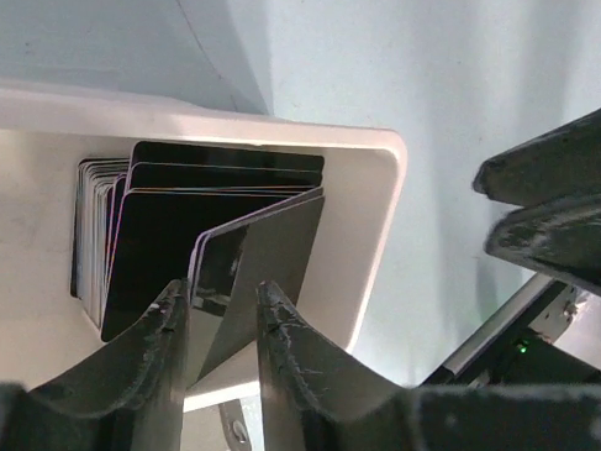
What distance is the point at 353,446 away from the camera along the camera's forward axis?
4.8 centimetres

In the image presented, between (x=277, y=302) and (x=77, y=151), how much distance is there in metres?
0.099

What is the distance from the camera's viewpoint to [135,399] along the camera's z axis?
67mm

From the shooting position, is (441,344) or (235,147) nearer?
(235,147)

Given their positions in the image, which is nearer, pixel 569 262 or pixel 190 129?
pixel 190 129

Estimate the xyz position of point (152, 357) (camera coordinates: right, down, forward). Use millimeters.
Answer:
(-25, 22, 87)

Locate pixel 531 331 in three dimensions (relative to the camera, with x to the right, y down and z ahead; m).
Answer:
(0.198, 0.092, 0.491)

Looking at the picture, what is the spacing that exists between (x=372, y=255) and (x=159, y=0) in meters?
0.119

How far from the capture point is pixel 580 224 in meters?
0.159

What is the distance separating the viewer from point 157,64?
0.608ft

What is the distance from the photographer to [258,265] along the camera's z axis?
177 millimetres

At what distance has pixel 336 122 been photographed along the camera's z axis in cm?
25.7

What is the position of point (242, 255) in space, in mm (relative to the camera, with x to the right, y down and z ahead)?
(-18, 9, 165)

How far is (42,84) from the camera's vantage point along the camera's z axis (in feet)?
0.529

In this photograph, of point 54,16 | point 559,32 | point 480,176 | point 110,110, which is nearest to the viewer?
point 110,110

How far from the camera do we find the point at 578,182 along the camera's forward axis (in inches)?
7.70

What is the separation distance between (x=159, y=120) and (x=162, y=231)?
48 millimetres

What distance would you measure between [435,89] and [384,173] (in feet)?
0.404

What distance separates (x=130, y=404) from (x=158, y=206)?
0.338ft

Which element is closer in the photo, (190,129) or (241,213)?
(190,129)

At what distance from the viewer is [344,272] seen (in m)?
0.211

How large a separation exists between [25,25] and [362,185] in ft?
0.410

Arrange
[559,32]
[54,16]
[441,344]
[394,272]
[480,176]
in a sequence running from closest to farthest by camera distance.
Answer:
[54,16]
[480,176]
[394,272]
[559,32]
[441,344]
